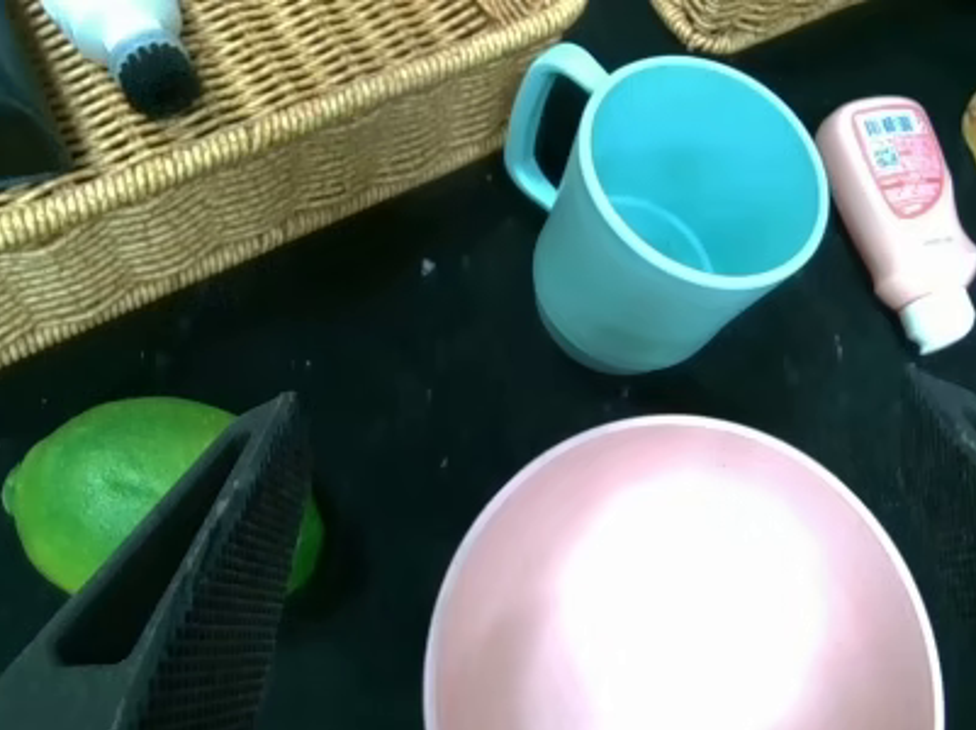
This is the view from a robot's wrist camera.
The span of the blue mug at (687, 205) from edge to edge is 0.087 metres.
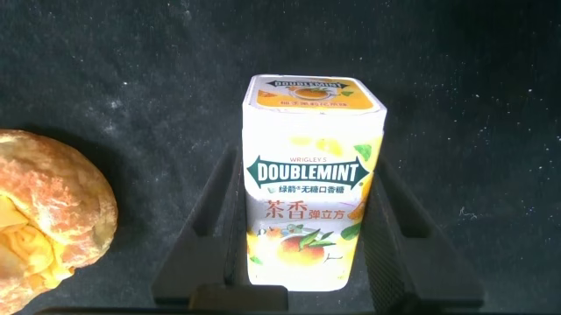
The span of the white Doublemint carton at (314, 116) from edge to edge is 0.041 metres.
